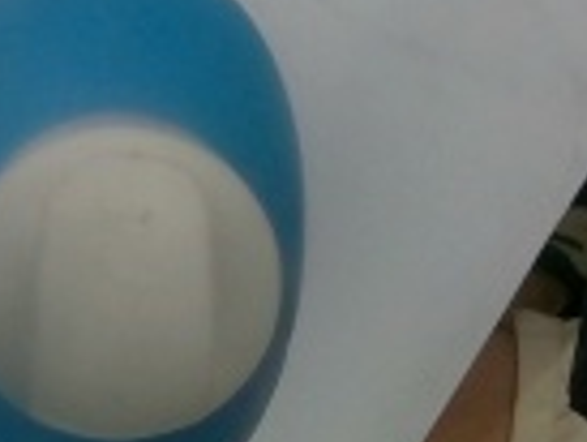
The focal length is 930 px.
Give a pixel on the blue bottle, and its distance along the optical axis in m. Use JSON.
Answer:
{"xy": [96, 32], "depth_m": 0.110}

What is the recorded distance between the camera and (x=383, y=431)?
0.33m

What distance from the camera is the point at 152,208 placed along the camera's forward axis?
0.09m

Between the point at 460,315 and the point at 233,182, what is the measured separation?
9.33 inches

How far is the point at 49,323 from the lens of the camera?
0.308 ft

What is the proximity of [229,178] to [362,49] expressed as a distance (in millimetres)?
206

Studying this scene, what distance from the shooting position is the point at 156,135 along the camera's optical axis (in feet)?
0.32

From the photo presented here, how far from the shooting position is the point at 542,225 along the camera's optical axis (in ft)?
1.07

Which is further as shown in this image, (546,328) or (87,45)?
(546,328)

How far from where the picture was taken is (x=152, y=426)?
103 mm

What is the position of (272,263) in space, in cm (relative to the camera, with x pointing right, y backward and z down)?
(-0.3, -10.4, 0.5)

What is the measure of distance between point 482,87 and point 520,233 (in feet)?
0.16

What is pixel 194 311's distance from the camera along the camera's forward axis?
9.7 cm

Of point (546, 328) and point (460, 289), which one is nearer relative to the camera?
point (460, 289)

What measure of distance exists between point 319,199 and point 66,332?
0.702 ft

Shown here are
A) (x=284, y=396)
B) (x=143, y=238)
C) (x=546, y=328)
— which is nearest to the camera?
(x=143, y=238)

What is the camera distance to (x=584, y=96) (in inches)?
12.66

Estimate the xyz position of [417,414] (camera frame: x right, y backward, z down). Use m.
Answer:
(0.038, -0.331, 0.063)
